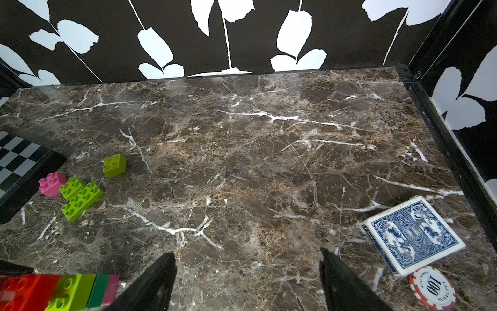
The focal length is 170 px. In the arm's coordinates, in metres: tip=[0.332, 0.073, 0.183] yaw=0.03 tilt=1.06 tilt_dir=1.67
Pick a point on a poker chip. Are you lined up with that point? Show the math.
Poker chip: pixel (431, 289)
Spot straight below the gripper: (261, 276)
Gap right in the image ≈ 0.203 m
Gap up in the image ≈ -0.012 m
Image right, in the arm's axes = (cos(yaw), sin(yaw)) = (cos(0.03), sin(0.03)) = (1.000, 0.030)
Image up, in the arm's axes = (-sin(yaw), cos(yaw)) = (-0.030, 1.000)
Move = gap right × image right + gap up × image up = 0.203 × (1.000, 0.030) + (-0.012) × (-0.030, 1.000) = (0.203, -0.006) m
Target = tip + move = (0.332, 0.073) + (0.203, -0.006) = (0.535, 0.067) m
Distance to move = √(0.203² + (-0.006)²) = 0.203 m
Lined up (within 0.02 m)? 0.203 ≥ 0.02, so no
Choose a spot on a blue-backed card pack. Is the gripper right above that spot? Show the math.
Blue-backed card pack: pixel (414, 237)
Spot straight below the gripper: (261, 276)
Gap right in the image ≈ 0.199 m
Gap up in the image ≈ 0.040 m
Image right, in the arm's axes = (cos(yaw), sin(yaw)) = (cos(0.03), sin(0.03)) = (1.000, 0.030)
Image up, in the arm's axes = (-sin(yaw), cos(yaw)) = (-0.030, 1.000)
Move = gap right × image right + gap up × image up = 0.199 × (1.000, 0.030) + 0.040 × (-0.030, 1.000) = (0.198, 0.046) m
Target = tip + move = (0.332, 0.073) + (0.198, 0.046) = (0.530, 0.119) m
Distance to move = √(0.198² + 0.046²) = 0.203 m
Lined up (within 0.02 m)? 0.203 ≥ 0.02, so no
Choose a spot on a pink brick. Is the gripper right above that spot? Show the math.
Pink brick: pixel (52, 183)
Spot straight below the gripper: (261, 276)
Gap right in the image ≈ -0.392 m
Gap up in the image ≈ 0.136 m
Image right, in the arm's axes = (cos(yaw), sin(yaw)) = (cos(0.03), sin(0.03)) = (1.000, 0.030)
Image up, in the arm's axes = (-sin(yaw), cos(yaw)) = (-0.030, 1.000)
Move = gap right × image right + gap up × image up = -0.392 × (1.000, 0.030) + 0.136 × (-0.030, 1.000) = (-0.396, 0.124) m
Target = tip + move = (0.332, 0.073) + (-0.396, 0.124) = (-0.064, 0.197) m
Distance to move = √((-0.396)² + 0.124²) = 0.415 m
Lined up (within 0.02 m)? 0.415 ≥ 0.02, so no
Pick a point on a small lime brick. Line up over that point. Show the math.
Small lime brick: pixel (114, 165)
Spot straight below the gripper: (261, 276)
Gap right in the image ≈ -0.276 m
Gap up in the image ≈ 0.167 m
Image right, in the arm's axes = (cos(yaw), sin(yaw)) = (cos(0.03), sin(0.03)) = (1.000, 0.030)
Image up, in the arm's axes = (-sin(yaw), cos(yaw)) = (-0.030, 1.000)
Move = gap right × image right + gap up × image up = -0.276 × (1.000, 0.030) + 0.167 × (-0.030, 1.000) = (-0.281, 0.159) m
Target = tip + move = (0.332, 0.073) + (-0.281, 0.159) = (0.051, 0.232) m
Distance to move = √((-0.281)² + 0.159²) = 0.323 m
Already lined up (within 0.02 m)? 0.323 ≥ 0.02, so no
